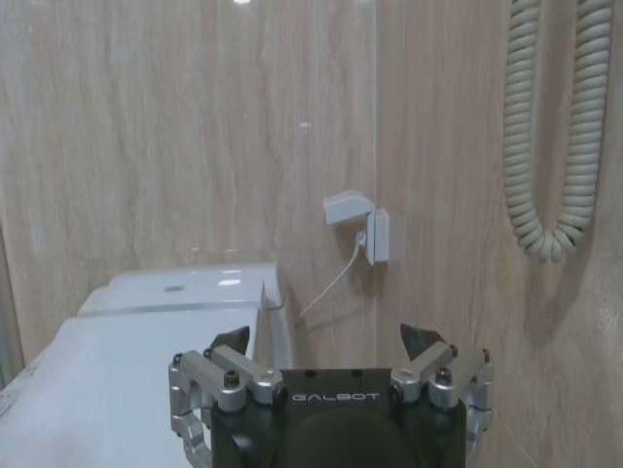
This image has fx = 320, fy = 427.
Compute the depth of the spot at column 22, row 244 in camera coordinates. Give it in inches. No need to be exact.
The camera is 35 inches from the spot at column 22, row 244.
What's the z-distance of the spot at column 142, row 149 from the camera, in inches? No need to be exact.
Roughly 34 inches from the viewpoint.
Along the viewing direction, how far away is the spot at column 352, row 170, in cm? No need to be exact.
89 centimetres, roughly.
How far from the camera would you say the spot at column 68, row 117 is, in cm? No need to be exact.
Close to 85 centimetres.
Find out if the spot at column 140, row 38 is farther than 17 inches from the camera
yes
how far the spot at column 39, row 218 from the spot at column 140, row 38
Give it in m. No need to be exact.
Around 0.48 metres.
